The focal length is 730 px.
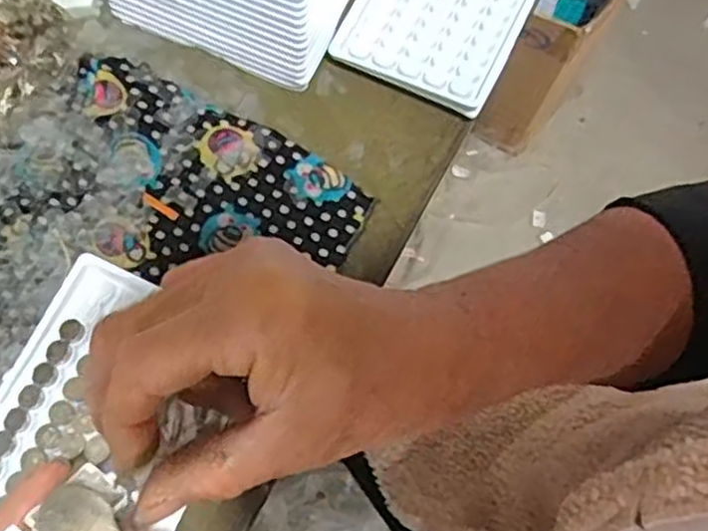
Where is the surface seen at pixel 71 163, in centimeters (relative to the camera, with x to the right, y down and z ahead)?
(-15.7, -5.6, 40.2)

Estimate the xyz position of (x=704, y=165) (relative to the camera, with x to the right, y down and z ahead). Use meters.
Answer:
(0.576, -0.163, 1.222)

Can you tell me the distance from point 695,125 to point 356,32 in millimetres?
1007

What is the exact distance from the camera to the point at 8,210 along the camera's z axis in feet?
1.28

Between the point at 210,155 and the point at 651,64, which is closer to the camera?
the point at 210,155

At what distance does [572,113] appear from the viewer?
1.24m

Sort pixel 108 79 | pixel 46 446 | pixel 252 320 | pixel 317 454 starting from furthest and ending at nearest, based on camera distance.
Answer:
pixel 108 79 > pixel 46 446 > pixel 317 454 > pixel 252 320

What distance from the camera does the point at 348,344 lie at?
8.60 inches

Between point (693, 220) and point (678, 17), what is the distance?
3.823 feet

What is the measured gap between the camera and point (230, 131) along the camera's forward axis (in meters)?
0.41

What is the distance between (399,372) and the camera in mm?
226

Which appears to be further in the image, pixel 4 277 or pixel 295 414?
pixel 4 277

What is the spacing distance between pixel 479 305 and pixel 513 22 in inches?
9.66

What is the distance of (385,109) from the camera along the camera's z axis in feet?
1.41

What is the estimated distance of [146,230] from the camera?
1.289ft

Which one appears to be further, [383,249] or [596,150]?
[596,150]

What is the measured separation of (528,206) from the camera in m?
1.18

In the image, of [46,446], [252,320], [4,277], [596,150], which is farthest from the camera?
[596,150]

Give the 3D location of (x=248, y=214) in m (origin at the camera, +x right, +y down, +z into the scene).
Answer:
(-0.058, -0.027, 0.398)

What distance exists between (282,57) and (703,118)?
3.458 feet

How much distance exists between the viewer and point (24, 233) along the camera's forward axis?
387 millimetres

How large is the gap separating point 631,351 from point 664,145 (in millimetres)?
1060

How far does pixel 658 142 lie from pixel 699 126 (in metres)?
0.08
